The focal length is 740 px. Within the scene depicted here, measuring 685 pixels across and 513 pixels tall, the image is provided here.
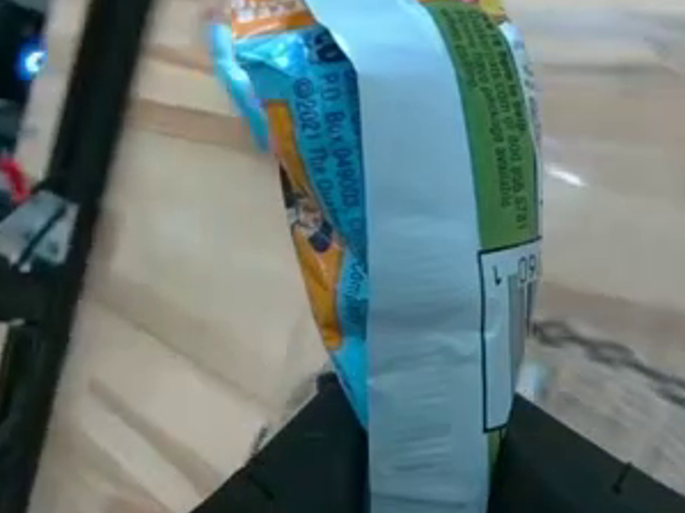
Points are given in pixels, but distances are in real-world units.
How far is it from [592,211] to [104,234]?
1.343ft

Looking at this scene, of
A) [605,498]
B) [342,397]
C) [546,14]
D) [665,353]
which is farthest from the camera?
[546,14]

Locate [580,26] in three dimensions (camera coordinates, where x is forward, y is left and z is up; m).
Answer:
(0.343, -0.109, 0.105)

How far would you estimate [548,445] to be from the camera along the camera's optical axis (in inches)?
3.14

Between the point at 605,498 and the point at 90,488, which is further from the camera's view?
the point at 90,488

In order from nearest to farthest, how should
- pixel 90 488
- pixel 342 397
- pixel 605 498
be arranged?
pixel 605 498
pixel 342 397
pixel 90 488

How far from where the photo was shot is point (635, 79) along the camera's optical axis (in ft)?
1.053

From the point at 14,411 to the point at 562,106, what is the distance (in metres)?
0.503

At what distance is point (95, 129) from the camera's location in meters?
0.609

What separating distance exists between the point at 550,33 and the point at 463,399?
30.9 centimetres

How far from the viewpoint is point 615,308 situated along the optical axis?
0.311 m

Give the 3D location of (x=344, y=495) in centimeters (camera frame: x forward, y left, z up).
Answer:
(7.1, 0.0, -2.3)

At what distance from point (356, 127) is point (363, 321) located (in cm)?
2.1

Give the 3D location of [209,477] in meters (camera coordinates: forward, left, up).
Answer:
(0.473, 0.085, -0.141)

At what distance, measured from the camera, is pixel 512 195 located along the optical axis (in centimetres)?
7.9

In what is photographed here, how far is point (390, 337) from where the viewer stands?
0.262 ft

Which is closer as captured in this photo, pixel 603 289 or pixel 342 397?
pixel 342 397

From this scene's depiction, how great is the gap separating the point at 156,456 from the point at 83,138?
0.894ft

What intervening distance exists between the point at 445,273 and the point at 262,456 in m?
0.027

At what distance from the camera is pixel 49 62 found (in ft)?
2.310

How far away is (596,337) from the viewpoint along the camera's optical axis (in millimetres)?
312

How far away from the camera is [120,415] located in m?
0.554

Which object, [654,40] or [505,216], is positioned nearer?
[505,216]
